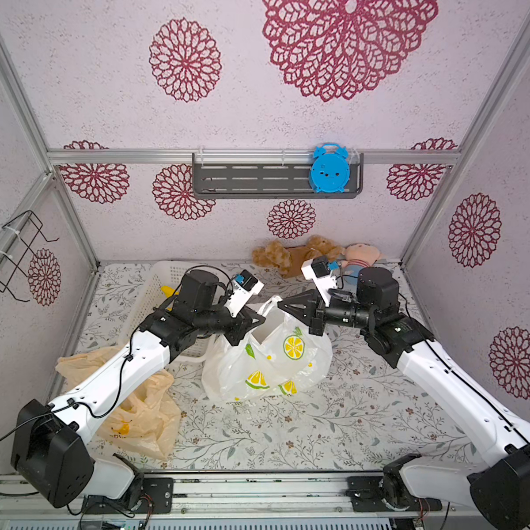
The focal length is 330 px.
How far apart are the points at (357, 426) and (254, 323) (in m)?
0.416
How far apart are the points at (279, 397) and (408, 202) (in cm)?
76.6
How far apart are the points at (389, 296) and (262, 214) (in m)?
0.658
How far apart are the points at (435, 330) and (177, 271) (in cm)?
89.0
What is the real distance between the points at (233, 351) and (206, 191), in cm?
55.7
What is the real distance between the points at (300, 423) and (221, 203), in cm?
71.9
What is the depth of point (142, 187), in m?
1.042
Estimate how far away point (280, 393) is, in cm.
89.7
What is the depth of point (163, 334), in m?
0.545
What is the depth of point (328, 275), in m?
0.608
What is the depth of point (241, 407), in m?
0.890
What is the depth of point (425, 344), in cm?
52.8
